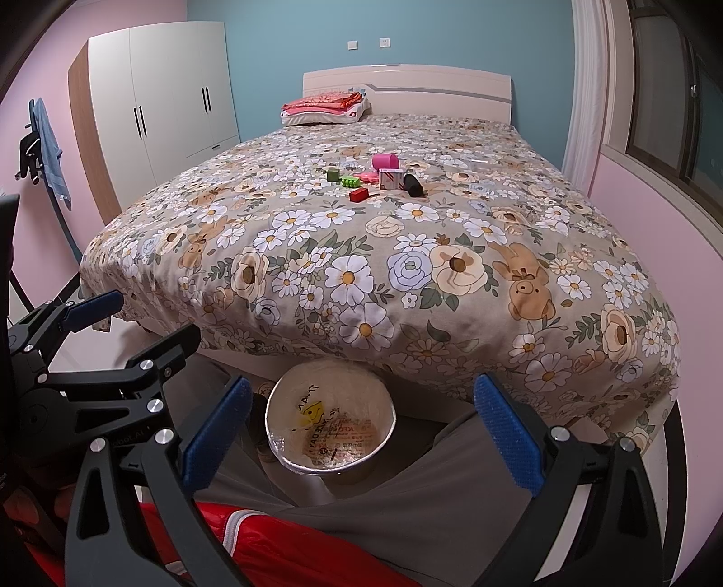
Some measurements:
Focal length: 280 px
**Question:** Can you tell me which is farther away, point (x=262, y=391) or point (x=550, y=211)?
**Answer:** Point (x=262, y=391)

**Question:** Estimate, in the real 3D scene, the distance from point (x=283, y=157) to point (x=396, y=86). I need it in cm.
**Answer:** Approx. 153.6 centimeters

**Question:** Quick one: depth of point (x=209, y=208), in cm?
**Answer:** Approx. 60.7 centimeters

